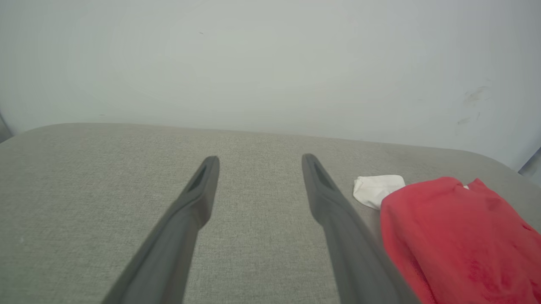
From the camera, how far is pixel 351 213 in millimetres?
70

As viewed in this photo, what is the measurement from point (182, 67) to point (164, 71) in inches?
1.82

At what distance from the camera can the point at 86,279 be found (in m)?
0.169

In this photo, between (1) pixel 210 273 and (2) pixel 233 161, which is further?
(2) pixel 233 161

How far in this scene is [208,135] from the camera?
40.7 cm

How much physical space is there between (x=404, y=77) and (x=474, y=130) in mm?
396

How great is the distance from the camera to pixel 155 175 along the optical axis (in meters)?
0.280

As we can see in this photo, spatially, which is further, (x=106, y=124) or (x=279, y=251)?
(x=106, y=124)

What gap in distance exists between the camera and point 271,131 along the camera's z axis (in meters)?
0.630

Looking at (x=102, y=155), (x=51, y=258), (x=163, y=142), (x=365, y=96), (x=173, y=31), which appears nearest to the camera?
(x=51, y=258)

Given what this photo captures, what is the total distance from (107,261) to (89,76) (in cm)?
51.9

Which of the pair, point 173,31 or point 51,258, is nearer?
point 51,258

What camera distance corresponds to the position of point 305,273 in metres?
0.200

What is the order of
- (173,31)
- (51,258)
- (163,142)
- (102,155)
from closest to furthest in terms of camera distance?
(51,258) → (102,155) → (163,142) → (173,31)

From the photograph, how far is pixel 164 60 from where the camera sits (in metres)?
0.492

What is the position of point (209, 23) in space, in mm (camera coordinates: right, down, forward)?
(-140, -293, 460)

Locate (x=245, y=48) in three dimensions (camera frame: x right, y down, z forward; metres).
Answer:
(-0.061, -0.252, 0.497)

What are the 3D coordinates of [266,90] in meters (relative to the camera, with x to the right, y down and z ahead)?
(-0.013, -0.166, 0.561)

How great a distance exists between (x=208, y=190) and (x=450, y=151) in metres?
0.657

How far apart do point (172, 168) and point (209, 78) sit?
1.024 ft

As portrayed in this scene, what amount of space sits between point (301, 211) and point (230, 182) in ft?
0.333

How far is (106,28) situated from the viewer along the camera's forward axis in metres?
0.441

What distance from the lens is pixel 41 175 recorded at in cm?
25.6
